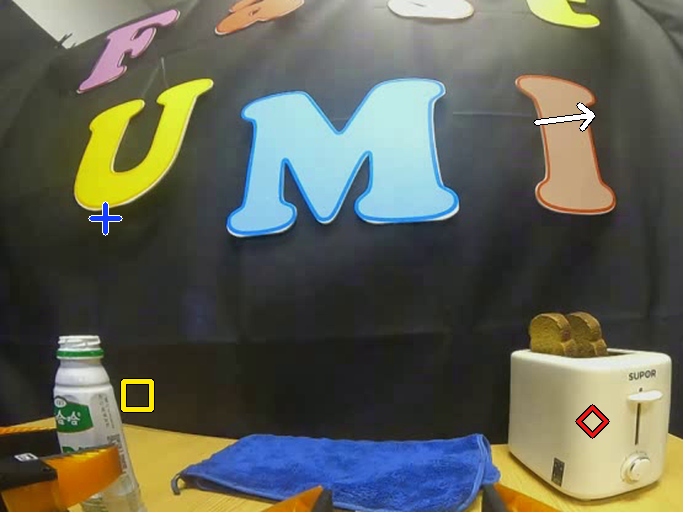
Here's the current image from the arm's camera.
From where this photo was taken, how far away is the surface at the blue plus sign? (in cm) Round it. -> about 71 cm
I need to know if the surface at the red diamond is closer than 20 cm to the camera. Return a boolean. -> false
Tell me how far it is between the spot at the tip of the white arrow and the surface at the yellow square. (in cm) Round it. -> about 111 cm
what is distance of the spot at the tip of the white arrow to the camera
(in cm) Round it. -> about 66 cm
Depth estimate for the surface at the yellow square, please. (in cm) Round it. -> about 64 cm
